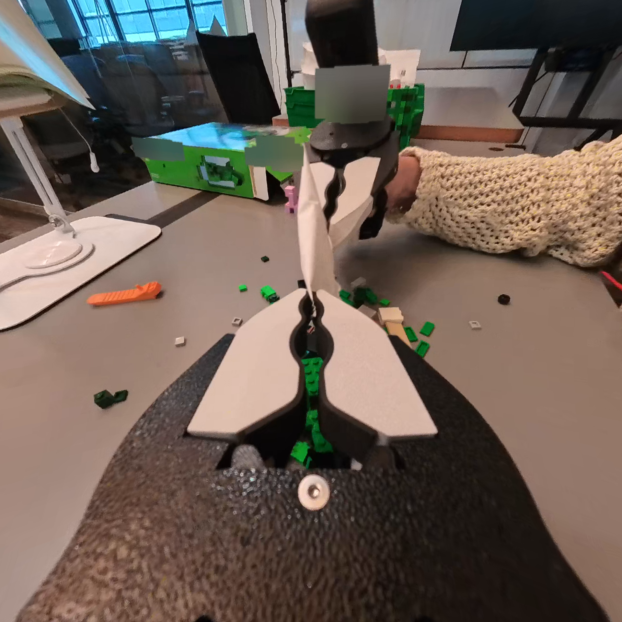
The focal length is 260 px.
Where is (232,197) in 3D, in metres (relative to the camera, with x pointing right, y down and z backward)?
(-0.147, -0.213, -0.490)

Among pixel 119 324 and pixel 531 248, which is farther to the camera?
pixel 531 248

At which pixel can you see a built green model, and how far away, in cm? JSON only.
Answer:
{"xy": [407, 107], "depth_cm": 42.7}

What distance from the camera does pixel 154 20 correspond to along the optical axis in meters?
3.70

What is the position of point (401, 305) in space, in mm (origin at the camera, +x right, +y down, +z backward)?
(93, -6, -268)

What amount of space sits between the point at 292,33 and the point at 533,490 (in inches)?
193.87

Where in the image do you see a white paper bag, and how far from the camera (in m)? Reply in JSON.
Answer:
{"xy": [314, 242], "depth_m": 0.136}

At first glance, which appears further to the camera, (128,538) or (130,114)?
(130,114)

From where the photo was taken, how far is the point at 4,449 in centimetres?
17.5

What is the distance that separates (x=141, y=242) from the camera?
36.6 cm

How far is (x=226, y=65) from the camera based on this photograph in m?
1.17

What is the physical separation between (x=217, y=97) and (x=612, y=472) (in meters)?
4.43

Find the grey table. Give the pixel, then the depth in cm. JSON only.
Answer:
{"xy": [168, 370], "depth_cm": 21.8}

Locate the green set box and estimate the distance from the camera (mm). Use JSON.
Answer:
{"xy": [208, 165], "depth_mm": 470}

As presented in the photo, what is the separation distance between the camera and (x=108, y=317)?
0.867 feet

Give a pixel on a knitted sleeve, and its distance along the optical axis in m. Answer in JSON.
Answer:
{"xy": [504, 201], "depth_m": 0.292}

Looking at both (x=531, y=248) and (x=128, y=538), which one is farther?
(x=531, y=248)

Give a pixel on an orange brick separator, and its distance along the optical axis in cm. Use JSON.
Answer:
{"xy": [124, 294], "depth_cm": 28.1}

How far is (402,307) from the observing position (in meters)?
0.27

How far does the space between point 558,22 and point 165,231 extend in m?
2.97

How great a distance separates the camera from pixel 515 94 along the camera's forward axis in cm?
296.0

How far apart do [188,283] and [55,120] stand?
10.586 feet

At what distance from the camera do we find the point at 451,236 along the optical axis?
0.34 metres
